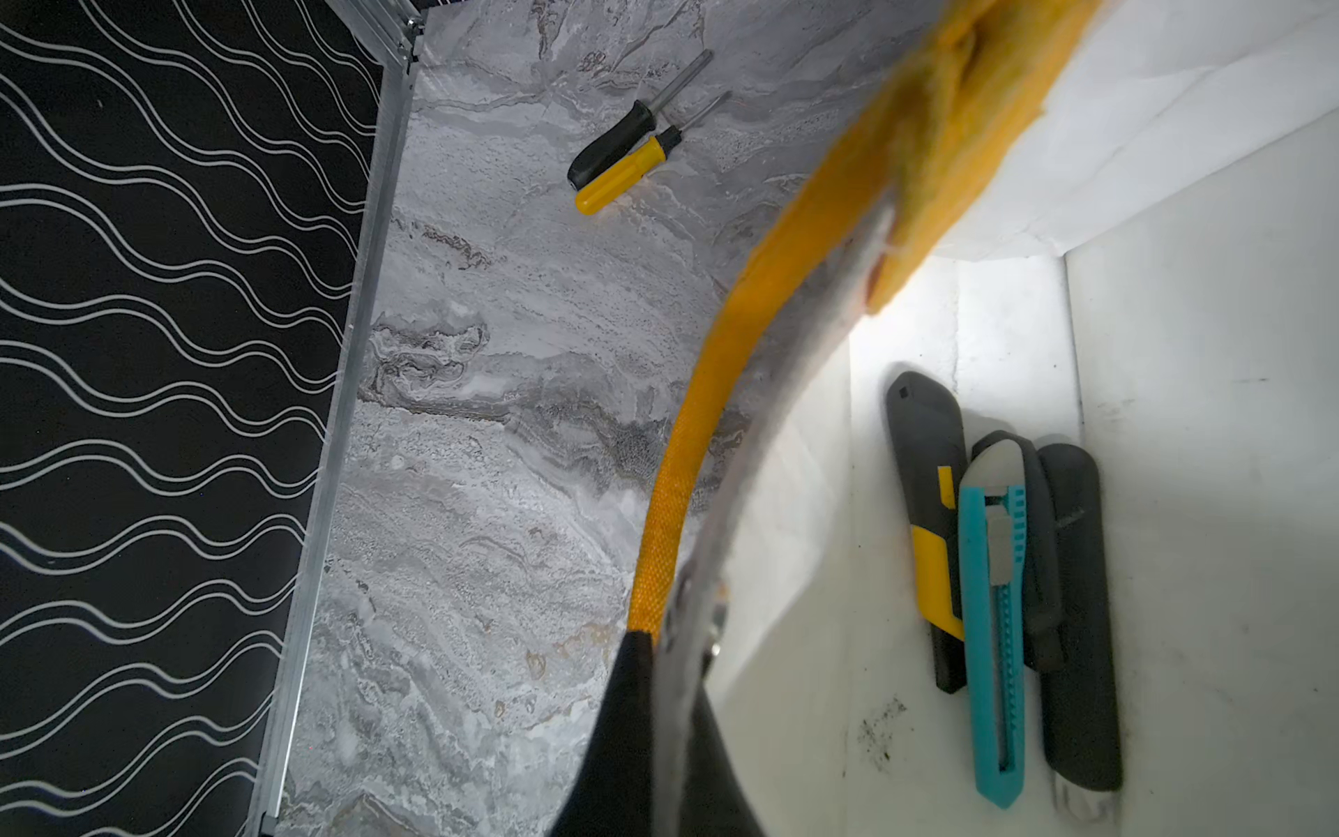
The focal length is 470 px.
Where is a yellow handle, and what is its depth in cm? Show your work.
Pixel: (625, 172)
Edge pixels: (578, 209), (661, 146)
Size in the image = √((661 − 578)² + (209 − 146)²) = 104 px
Actual size ≈ 7.4 cm
Distance = focal length × actual size ÷ size in the image = 470 × 7.4 ÷ 104 = 33.4 cm
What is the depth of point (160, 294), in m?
0.305
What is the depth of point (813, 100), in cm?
33.8
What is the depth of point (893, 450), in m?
0.276
